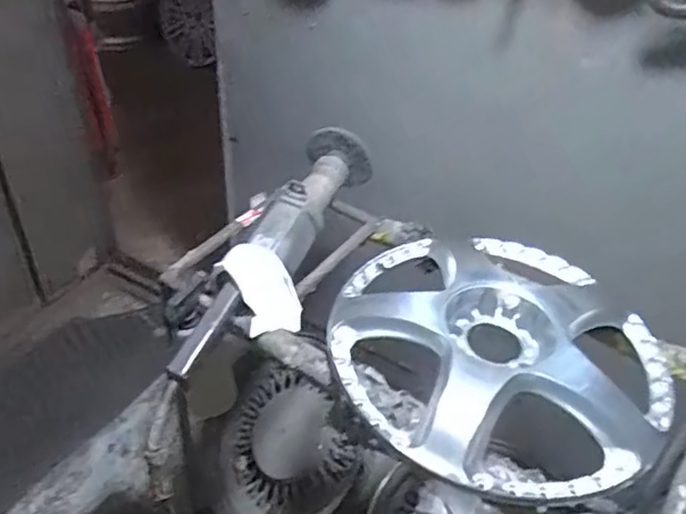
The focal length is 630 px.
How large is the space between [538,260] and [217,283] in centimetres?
48.6

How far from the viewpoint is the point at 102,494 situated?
139.3 centimetres

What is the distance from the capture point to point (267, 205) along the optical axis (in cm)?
99.9

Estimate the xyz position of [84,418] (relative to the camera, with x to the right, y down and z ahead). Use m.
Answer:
(-0.671, 0.416, 1.636)

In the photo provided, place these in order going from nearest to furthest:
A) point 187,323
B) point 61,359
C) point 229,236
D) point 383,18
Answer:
point 187,323 → point 229,236 → point 383,18 → point 61,359

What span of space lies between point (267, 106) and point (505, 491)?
925 mm

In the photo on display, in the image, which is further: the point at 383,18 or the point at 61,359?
the point at 61,359

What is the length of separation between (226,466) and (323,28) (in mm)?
868

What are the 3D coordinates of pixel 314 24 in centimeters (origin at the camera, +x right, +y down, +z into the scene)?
(-5.6, -44.6, 118.1)

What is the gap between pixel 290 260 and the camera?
952 millimetres

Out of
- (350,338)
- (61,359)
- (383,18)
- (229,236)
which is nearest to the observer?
(350,338)

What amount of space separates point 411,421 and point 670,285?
0.591 metres

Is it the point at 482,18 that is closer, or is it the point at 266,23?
the point at 482,18

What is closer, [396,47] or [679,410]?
[679,410]

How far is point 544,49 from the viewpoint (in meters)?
1.021

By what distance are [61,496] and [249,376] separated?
0.519 metres

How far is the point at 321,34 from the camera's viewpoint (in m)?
1.208

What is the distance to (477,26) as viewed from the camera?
1060 mm

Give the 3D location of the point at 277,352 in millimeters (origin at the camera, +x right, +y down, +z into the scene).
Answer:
(-88, 126, 844)

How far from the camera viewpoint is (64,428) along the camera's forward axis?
5.294 feet

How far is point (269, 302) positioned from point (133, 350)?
3.050ft

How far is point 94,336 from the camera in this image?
1678 millimetres

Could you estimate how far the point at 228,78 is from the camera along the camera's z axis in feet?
4.180
